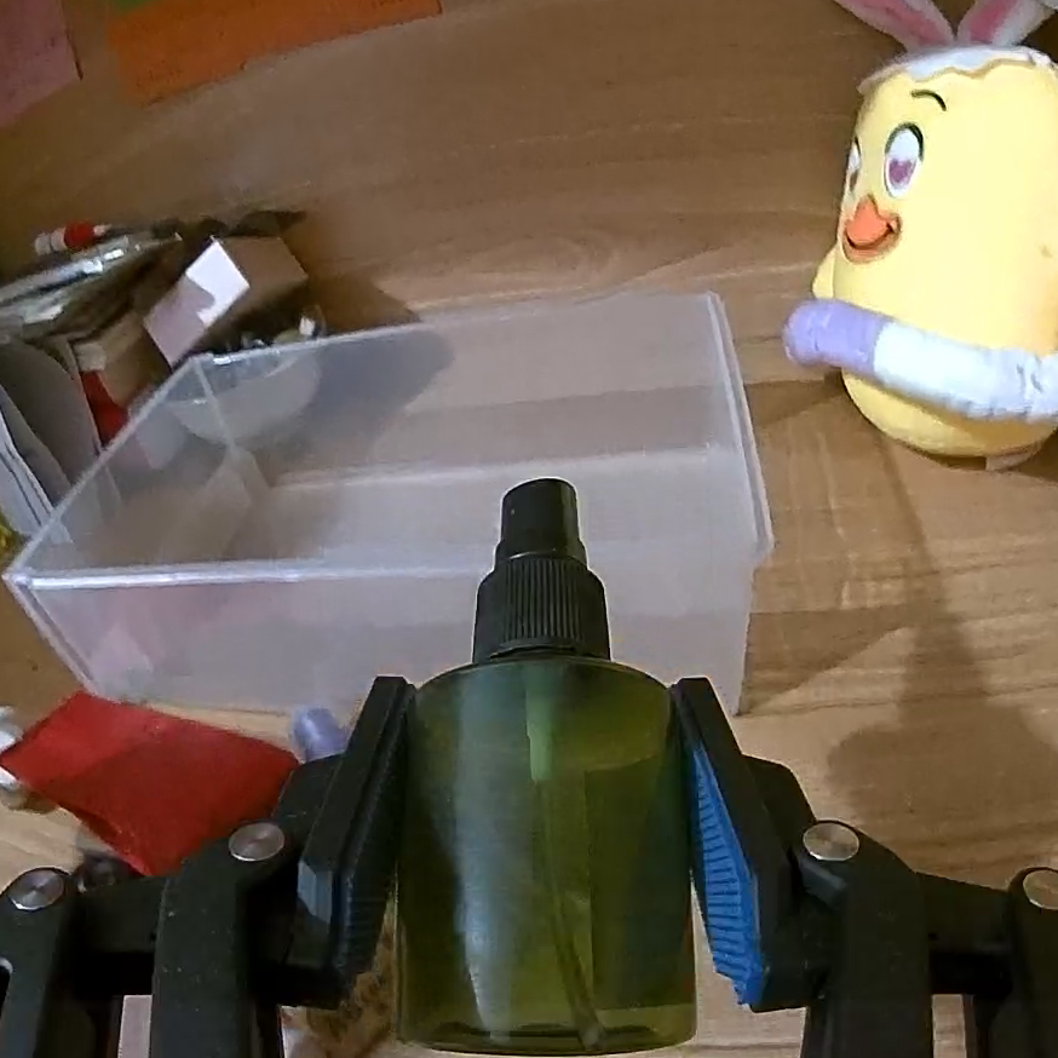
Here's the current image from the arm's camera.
(1) To grasp the dark green spray bottle seen at (544, 862), what opening width is needed?
Solution: 3.8 cm
(2) between the yellow chick plush seen at (975, 258) and the dark green spray bottle seen at (544, 862) which is further from camera
Solution: The yellow chick plush
(3) I'd like the distance from the camera to the red pouch seen at (136, 781).
Solution: 20.7 cm
